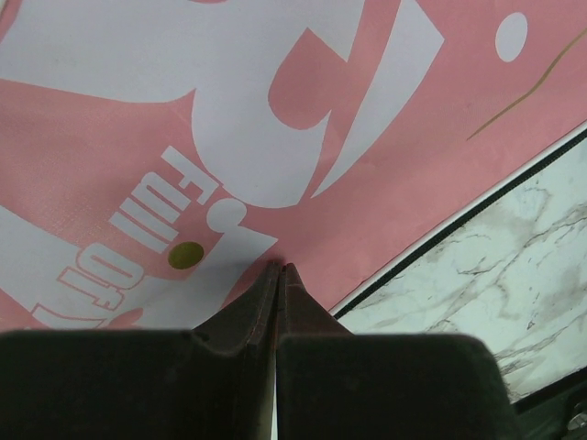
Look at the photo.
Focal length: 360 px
viewer distance to point (x=343, y=233) = 15.3 cm
Euclidean point (x=487, y=261)–point (x=140, y=266) = 19.8 cm
point (x=140, y=266) or point (x=337, y=259) nearer camera = point (x=140, y=266)
depth of point (x=335, y=132) = 12.9 cm
point (x=101, y=290) depth from viewpoint = 13.1 cm
